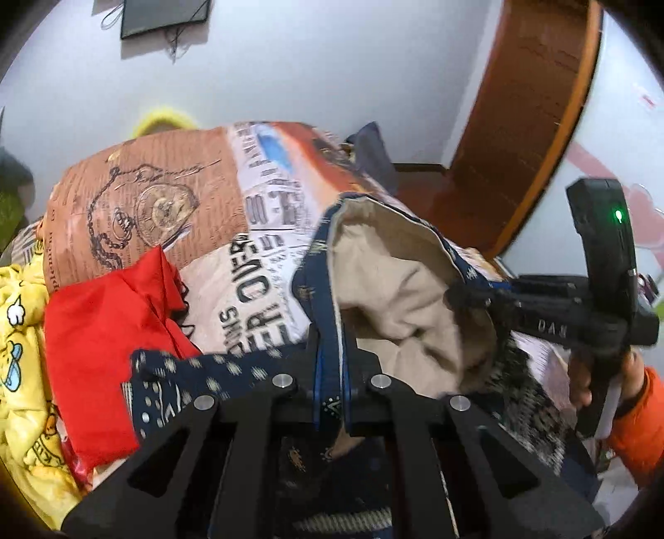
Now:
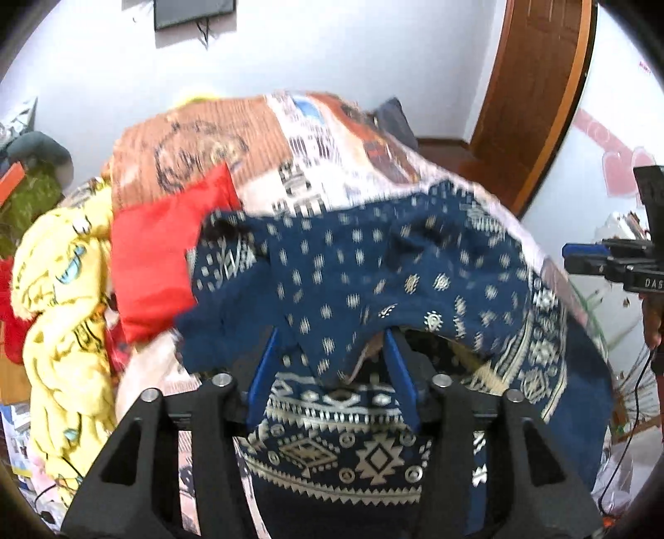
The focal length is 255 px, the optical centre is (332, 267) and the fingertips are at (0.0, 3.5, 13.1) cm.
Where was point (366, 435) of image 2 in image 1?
out of view
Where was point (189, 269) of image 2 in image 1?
[127, 405]
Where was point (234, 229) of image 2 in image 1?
[165, 379]
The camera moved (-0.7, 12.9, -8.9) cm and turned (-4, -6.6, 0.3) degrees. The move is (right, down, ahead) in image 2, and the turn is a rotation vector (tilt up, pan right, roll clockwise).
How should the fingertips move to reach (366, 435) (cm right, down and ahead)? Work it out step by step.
Match in image 1: out of view, so can't triangulate
Depth by eye ≈ 15.7 cm
Right of the camera ≈ 2.5 cm
Down from the camera ≈ 12.4 cm
Offset = (right, down, depth) − fingertips = (2.5, 12.4, 15.7) − (0.0, 3.5, 13.1) = (2.5, 8.9, 2.6) cm
Between the fingers? no
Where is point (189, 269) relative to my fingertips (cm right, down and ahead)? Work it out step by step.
Match in image 1: (127, 405)
Lens distortion: too large to triangulate
Depth by eye ≈ 28.7 cm
Right of the camera ≈ -18.2 cm
Down from the camera ≈ 0.2 cm
Offset = (right, down, depth) − fingertips = (-18.2, 0.2, 28.7) − (0.0, 3.5, 13.1) = (-18.2, -3.3, 15.6) cm
Between the fingers? no
